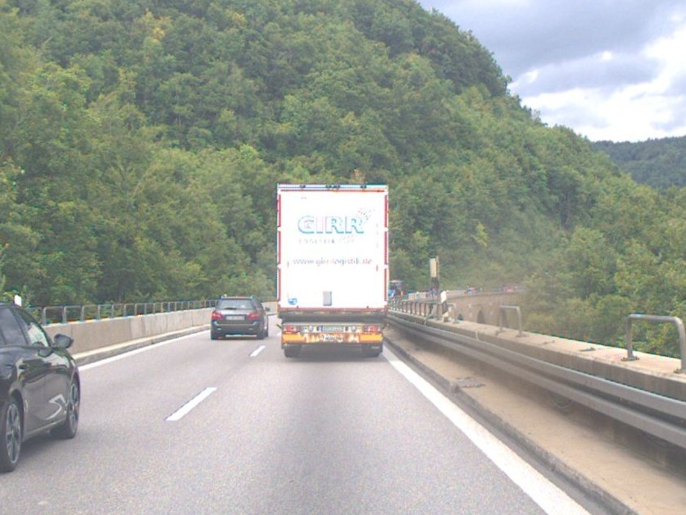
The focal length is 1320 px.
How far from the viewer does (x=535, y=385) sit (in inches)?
630

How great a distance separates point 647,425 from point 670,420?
0.46 m

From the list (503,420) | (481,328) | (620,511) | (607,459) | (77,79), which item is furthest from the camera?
(77,79)

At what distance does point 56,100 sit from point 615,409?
4924 cm

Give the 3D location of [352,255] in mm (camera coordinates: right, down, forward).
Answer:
(209, -35, 29594)

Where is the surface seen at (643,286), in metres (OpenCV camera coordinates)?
(7.47, 0.69, 32.78)

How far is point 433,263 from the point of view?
112 feet

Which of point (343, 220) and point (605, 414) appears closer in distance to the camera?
point (605, 414)

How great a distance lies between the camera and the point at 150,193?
7653 centimetres

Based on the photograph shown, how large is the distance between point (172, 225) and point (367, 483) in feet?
223

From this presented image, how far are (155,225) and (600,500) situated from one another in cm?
6827

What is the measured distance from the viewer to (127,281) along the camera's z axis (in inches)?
2955

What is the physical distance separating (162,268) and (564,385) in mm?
62795

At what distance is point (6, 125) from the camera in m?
62.0

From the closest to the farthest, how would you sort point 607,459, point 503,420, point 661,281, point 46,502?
1. point 46,502
2. point 607,459
3. point 503,420
4. point 661,281

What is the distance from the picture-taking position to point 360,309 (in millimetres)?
29564

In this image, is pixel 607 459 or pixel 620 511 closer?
pixel 620 511

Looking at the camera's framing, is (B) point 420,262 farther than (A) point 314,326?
No

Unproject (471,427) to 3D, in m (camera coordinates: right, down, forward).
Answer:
(1.55, 1.96, 15.94)

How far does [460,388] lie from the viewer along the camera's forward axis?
21007 mm

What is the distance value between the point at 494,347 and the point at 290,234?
931 cm

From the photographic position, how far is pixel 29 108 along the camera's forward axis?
58700 mm

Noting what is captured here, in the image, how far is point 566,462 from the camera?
37.4 ft
